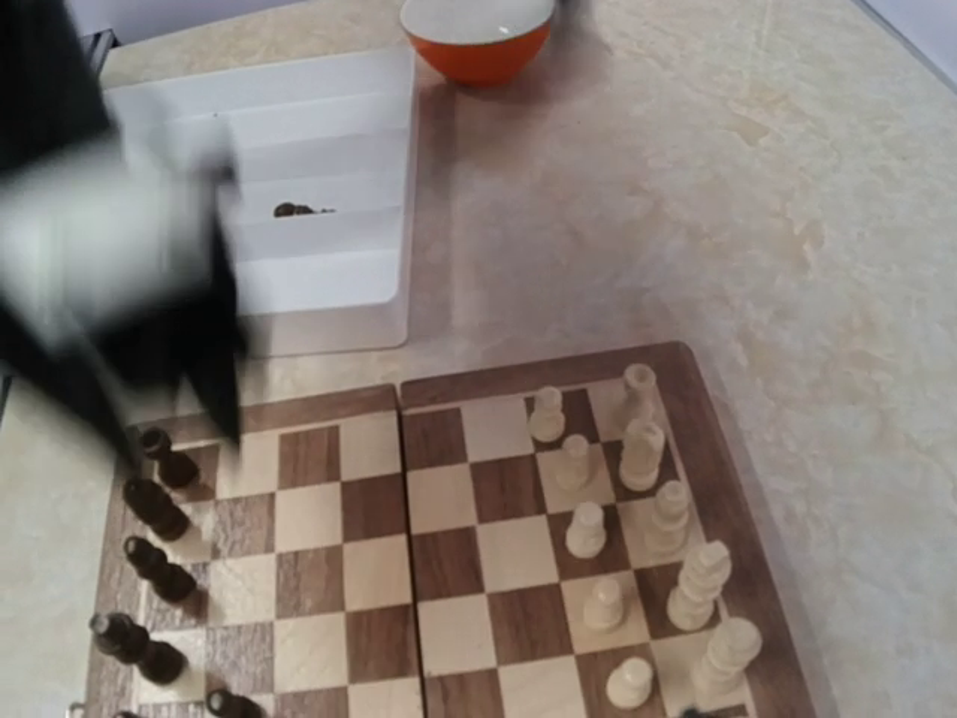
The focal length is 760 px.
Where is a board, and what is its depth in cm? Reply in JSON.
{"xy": [510, 651], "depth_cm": 28.2}
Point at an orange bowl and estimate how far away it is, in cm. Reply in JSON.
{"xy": [480, 44], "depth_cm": 50.8}
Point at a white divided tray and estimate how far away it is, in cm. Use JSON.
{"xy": [320, 130], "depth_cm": 55.2}
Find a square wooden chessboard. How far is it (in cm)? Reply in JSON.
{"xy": [383, 567], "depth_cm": 30.9}
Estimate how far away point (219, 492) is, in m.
0.34
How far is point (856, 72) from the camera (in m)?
0.55
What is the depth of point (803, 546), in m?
0.32
